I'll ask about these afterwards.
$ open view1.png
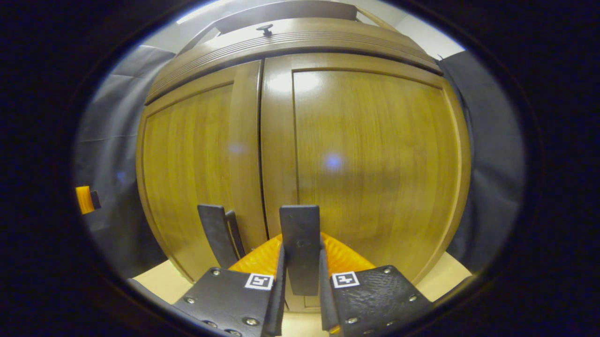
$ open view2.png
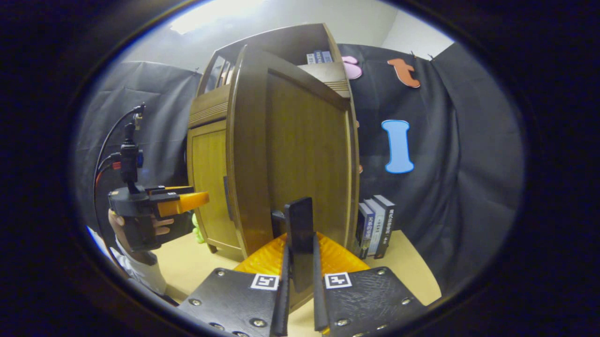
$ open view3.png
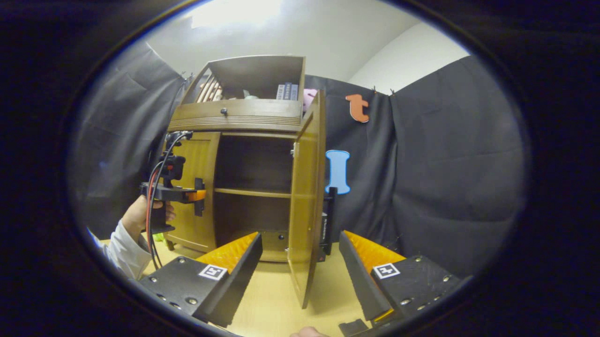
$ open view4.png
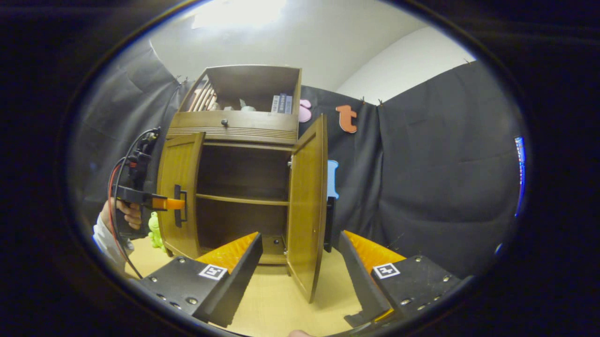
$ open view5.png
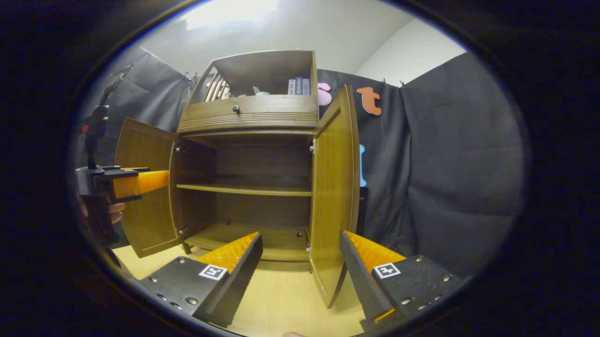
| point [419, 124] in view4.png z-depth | 81.3 centimeters |
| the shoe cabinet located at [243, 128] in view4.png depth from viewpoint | 51.3 centimeters |
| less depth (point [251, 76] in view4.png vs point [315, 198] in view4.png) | point [315, 198] in view4.png |
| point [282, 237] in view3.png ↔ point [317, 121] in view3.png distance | 69.6 centimeters |
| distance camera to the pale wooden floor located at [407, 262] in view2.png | 38.0 centimeters |
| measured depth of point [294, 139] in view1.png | 13.6 centimeters |
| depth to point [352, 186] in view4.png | 102.7 centimeters |
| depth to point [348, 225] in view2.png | 34.9 centimeters |
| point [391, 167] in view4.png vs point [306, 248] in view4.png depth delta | 71.3 centimeters |
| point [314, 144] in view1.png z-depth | 13.5 centimeters |
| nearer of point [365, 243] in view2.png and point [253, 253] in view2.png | point [253, 253] in view2.png |
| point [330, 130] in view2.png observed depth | 25.3 centimeters |
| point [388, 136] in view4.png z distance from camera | 109.3 centimeters |
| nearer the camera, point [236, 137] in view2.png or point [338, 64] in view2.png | point [236, 137] in view2.png |
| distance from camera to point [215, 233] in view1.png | 11.3 centimeters |
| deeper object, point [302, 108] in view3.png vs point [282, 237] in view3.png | point [282, 237] in view3.png |
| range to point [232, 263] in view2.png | 46.0 centimeters |
